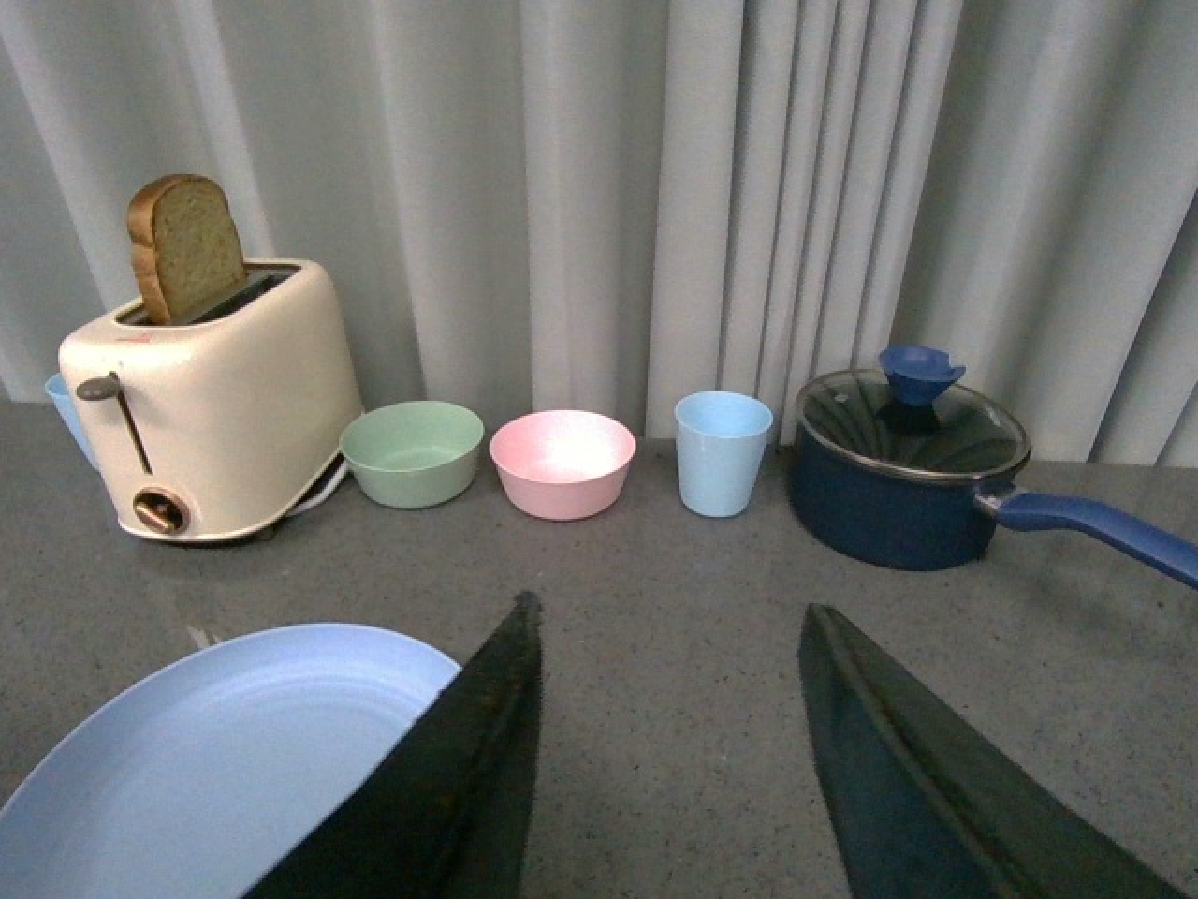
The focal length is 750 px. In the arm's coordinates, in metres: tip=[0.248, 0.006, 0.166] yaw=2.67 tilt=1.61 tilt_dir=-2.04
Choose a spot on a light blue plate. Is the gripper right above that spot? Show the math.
Light blue plate: at (189, 785)
Going straight down, the gripper lands: below the image
Error right in the image ≈ -0.222 m
Error up in the image ≈ 0.171 m
Image right, in the arm's axes = (cos(yaw), sin(yaw)) = (cos(2.67), sin(2.67)) = (-0.891, 0.454)
Image up, in the arm's axes = (-sin(yaw), cos(yaw)) = (-0.454, -0.891)
Move = error right * image right + error up * image up = -0.222 * (-0.891, 0.454) + 0.171 * (-0.454, -0.891) = (0.120, -0.253) m
New position = tip + move = (0.248, 0.006) + (0.120, -0.253) = (0.368, -0.247) m
Length of the move = sqrt(0.120^2 + (-0.253)^2) = 0.280 m
Lined up (within 0.02 m)? 0.280 >= 0.02, so no
